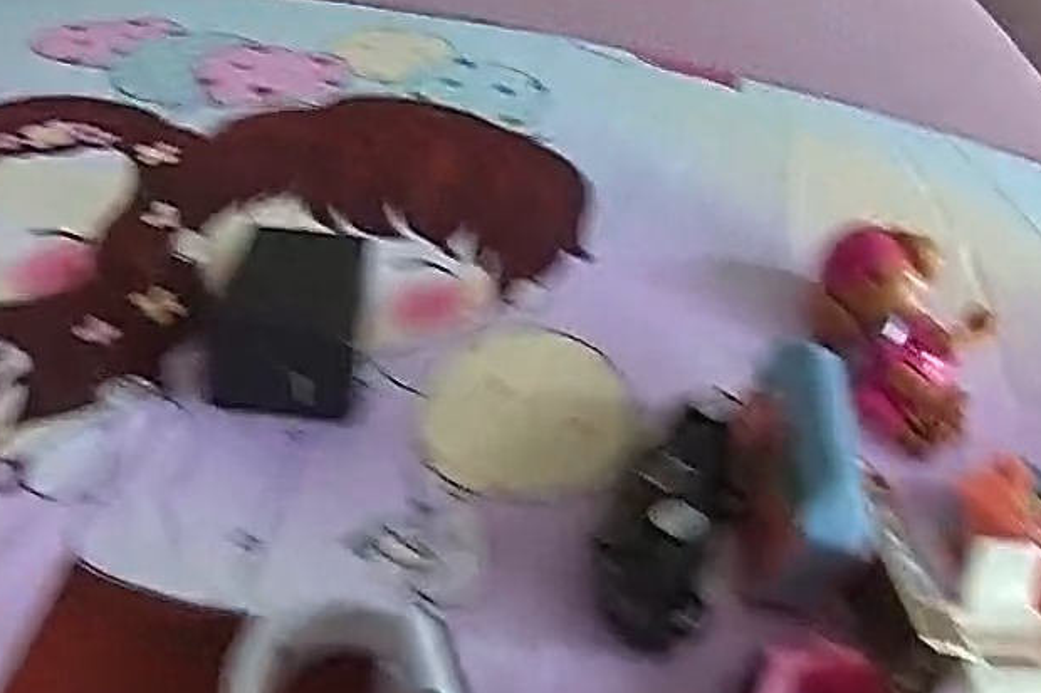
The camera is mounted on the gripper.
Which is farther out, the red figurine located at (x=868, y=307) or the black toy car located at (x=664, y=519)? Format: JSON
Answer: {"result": "red figurine"}
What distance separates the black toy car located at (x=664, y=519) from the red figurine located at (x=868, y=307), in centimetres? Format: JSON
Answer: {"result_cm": 13.4}
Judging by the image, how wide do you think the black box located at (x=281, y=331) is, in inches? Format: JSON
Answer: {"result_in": 1.6}
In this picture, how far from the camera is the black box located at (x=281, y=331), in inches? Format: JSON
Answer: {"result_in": 10.6}
